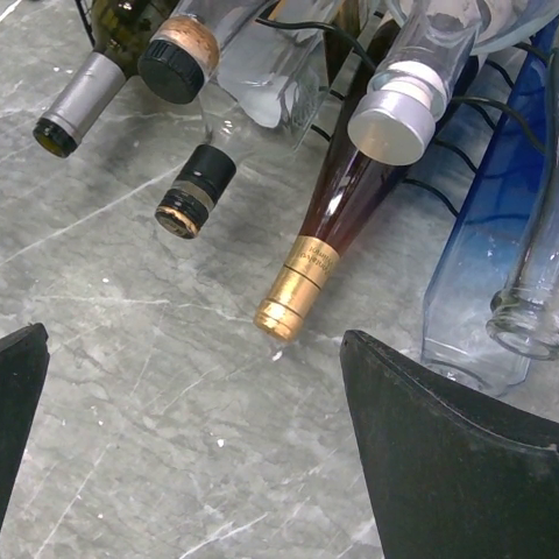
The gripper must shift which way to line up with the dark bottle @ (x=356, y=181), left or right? right
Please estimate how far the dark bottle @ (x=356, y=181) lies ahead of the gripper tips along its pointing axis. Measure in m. 0.168
